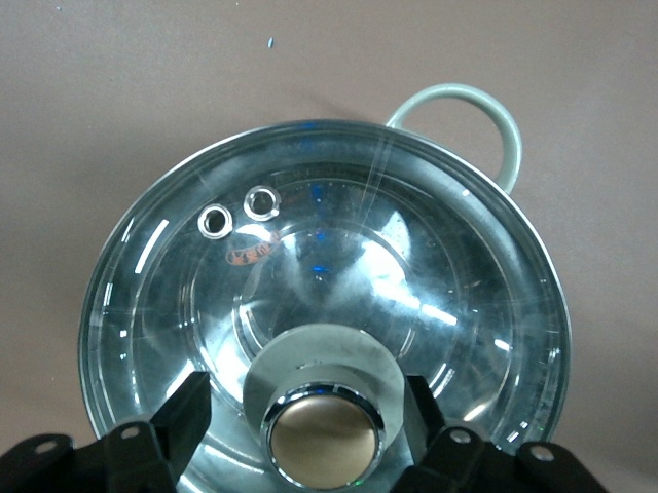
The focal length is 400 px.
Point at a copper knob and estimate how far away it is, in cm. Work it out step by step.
Location: (321, 443)
Opposite edges: (269, 447), (376, 436)
Size in pixels = √((376 − 269)² + (447 − 436)²) = 108 px
Physical size ≈ 3.7 cm
Depth = focal length × physical size ÷ size in pixels = 400 × 3.7 ÷ 108 = 13.7 cm
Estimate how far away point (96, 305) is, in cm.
18.7
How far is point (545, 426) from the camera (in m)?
0.20
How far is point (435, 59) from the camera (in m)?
0.30
